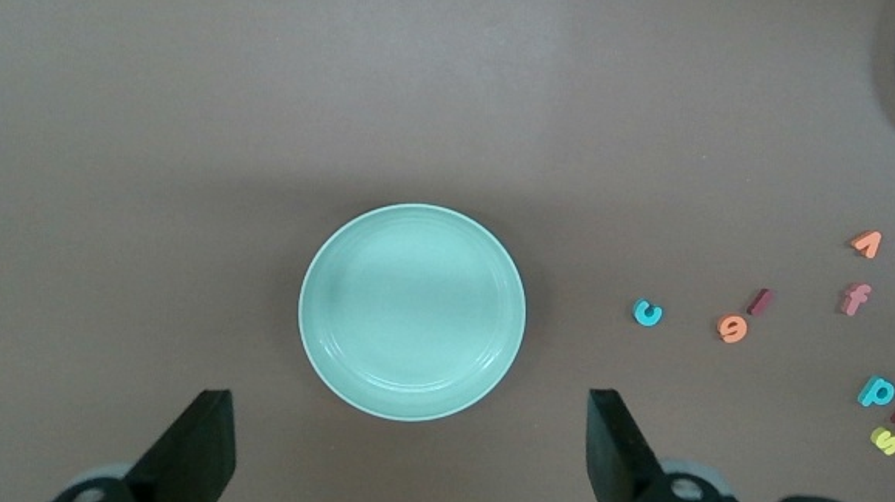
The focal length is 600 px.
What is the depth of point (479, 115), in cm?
52.7
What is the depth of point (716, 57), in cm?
53.0
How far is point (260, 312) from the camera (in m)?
0.54
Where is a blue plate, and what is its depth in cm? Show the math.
Position in the image: (411, 294)
Endpoints: (299, 312), (524, 312)
Size in the image = 524 - 299 = 225 px
True size ≈ 19.7 cm
Distance = focal length · true size / size in the image = 600 · 19.7 / 225 = 52.5 cm
